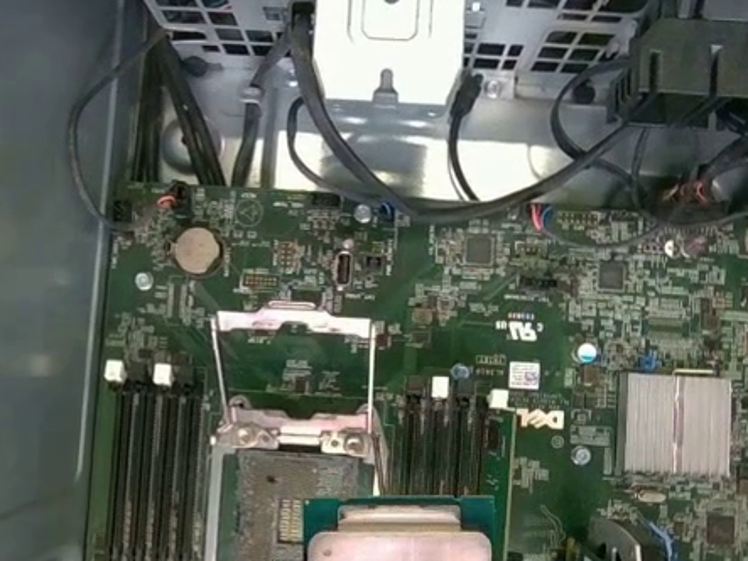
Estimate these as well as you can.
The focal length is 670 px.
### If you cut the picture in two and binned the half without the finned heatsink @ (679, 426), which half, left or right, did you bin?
Left.

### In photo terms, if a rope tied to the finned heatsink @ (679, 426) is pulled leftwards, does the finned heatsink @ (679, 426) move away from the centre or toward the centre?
Toward the centre.

